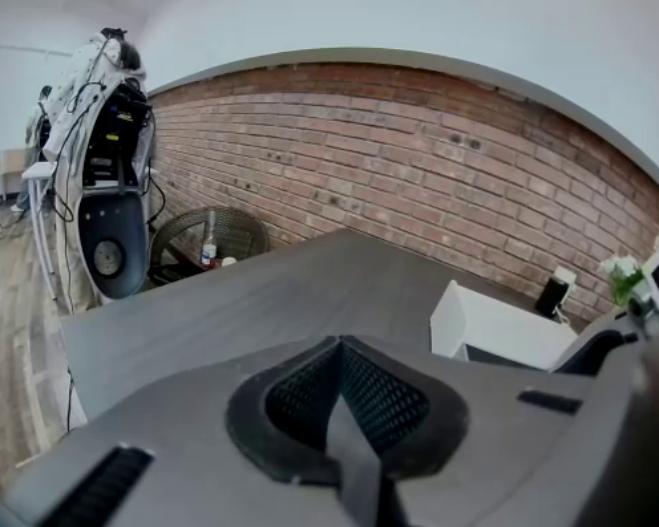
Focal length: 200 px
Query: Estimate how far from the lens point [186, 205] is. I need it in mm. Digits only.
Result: 1290
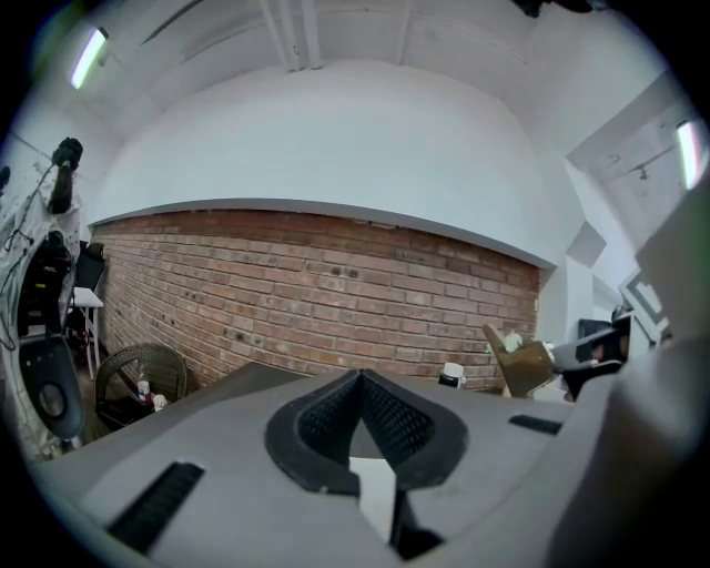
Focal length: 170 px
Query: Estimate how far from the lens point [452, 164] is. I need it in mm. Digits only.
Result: 596
